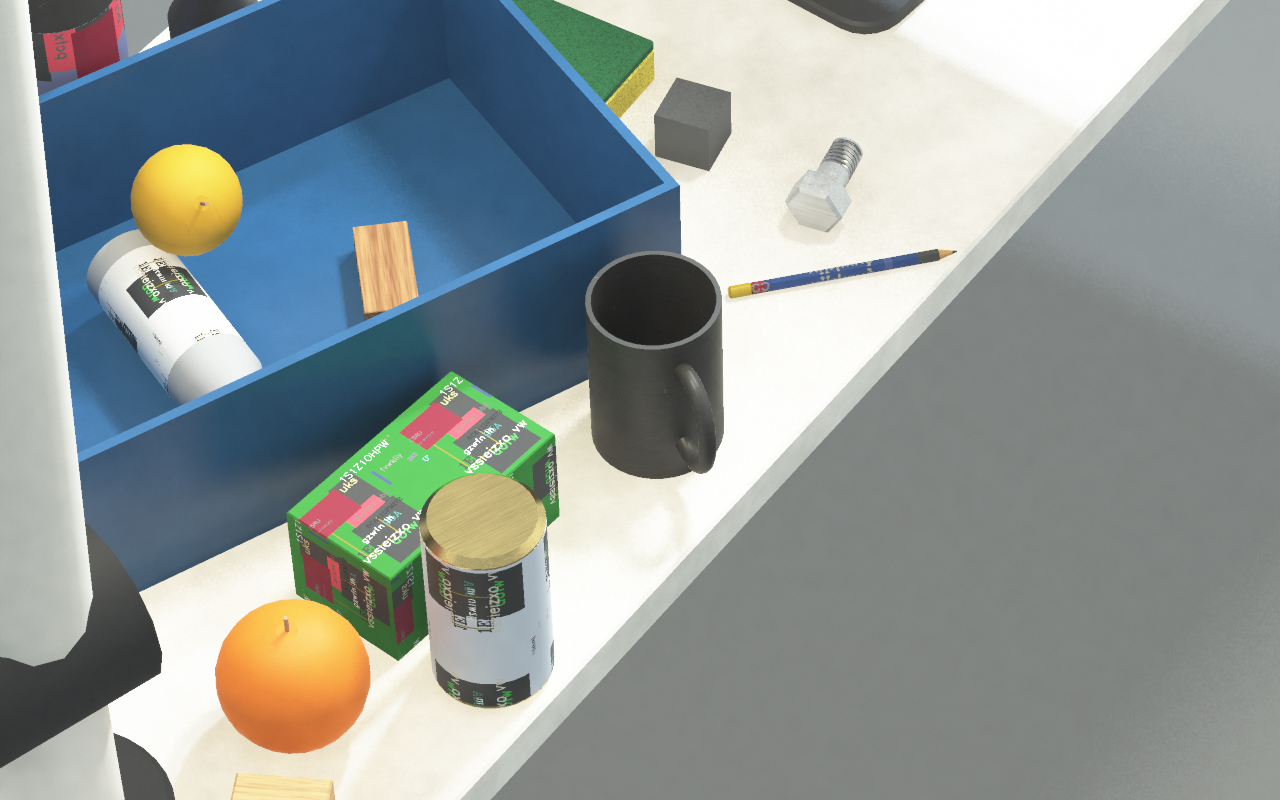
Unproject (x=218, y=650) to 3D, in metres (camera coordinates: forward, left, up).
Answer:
(2.522, 0.227, -0.135)

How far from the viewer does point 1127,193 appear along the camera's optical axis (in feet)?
12.685

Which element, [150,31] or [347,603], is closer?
[347,603]

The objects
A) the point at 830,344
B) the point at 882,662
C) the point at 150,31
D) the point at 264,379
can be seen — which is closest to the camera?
the point at 264,379

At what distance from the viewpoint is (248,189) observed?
275.5 centimetres

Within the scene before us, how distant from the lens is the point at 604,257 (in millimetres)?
2587

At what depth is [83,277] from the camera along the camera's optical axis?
271.0 cm

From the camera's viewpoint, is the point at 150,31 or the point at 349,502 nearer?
the point at 349,502

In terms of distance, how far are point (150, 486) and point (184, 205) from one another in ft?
0.646

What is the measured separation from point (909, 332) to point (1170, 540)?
3.174 feet

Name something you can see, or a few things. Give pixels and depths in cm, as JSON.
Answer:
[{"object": "mug", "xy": [655, 364], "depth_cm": 252.9}, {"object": "pencil", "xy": [837, 272], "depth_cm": 269.3}]

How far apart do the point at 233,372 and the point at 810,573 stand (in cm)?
107.7

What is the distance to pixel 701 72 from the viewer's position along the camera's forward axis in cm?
281.7

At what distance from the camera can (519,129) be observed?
9.013 feet

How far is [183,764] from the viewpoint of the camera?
2.470 m

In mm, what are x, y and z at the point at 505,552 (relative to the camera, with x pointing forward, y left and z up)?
(2403, 69, -78)

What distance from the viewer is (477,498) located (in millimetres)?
2429

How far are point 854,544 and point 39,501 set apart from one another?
1.516 metres
